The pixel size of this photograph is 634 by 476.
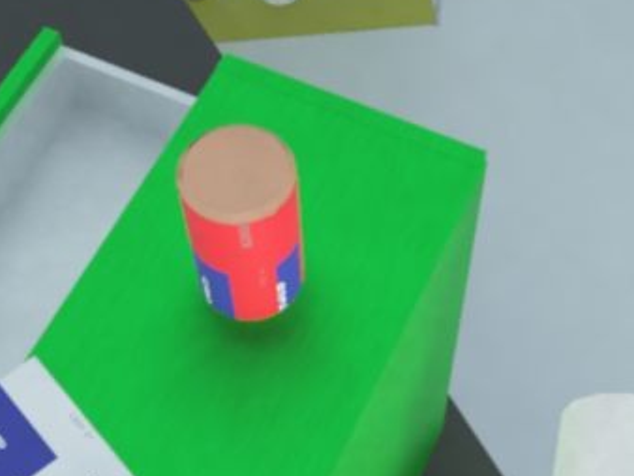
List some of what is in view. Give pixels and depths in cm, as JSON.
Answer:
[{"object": "can", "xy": [242, 220], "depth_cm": 66.9}]

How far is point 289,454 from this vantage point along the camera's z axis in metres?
0.72

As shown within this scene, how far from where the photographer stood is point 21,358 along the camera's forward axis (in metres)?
0.86

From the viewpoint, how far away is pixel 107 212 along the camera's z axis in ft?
3.02

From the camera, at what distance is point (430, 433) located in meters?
1.15

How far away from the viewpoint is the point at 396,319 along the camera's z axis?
2.523 feet

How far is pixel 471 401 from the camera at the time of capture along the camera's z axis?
6.952 ft
